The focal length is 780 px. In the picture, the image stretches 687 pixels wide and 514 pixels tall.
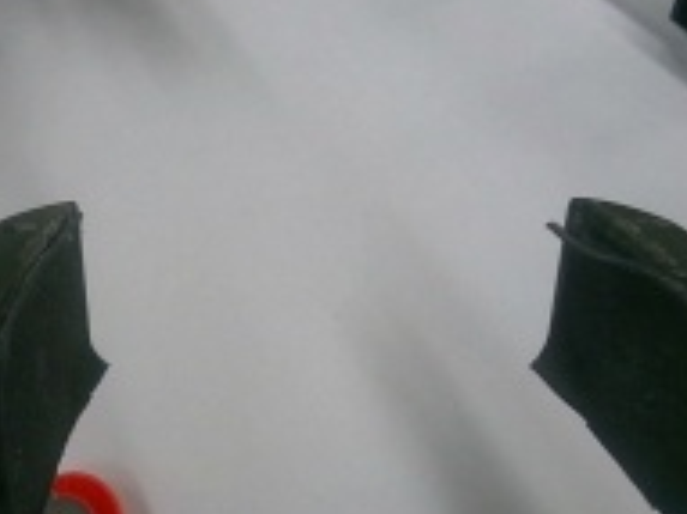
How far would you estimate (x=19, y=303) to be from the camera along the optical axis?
0.219 feet

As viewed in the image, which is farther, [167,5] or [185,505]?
[167,5]

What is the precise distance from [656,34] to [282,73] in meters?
0.10

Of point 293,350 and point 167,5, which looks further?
point 167,5

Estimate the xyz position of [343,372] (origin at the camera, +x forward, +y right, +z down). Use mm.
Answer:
(168, 0, 25)

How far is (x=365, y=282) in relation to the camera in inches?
7.08

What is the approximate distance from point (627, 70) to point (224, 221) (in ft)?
0.34

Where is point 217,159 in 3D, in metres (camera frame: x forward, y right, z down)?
(0.212, -0.035, -0.026)

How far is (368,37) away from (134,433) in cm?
12.7

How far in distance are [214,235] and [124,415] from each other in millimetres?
51

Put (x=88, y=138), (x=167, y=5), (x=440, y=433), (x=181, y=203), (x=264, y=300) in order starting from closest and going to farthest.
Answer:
(x=440, y=433) < (x=264, y=300) < (x=181, y=203) < (x=88, y=138) < (x=167, y=5)

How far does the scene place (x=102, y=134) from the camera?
229 mm

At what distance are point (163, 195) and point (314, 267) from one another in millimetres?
52

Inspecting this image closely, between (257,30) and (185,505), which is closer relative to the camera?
(185,505)

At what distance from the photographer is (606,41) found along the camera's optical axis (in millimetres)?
204

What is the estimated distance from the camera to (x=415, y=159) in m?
0.20

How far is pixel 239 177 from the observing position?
206 millimetres

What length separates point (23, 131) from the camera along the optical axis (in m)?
0.24

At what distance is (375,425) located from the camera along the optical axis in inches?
6.30

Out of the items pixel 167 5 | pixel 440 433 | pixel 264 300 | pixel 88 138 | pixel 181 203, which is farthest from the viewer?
pixel 167 5

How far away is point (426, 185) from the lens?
191 mm

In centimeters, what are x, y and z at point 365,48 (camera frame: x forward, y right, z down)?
(22.3, 0.5, -5.9)

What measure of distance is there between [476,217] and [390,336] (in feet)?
0.12
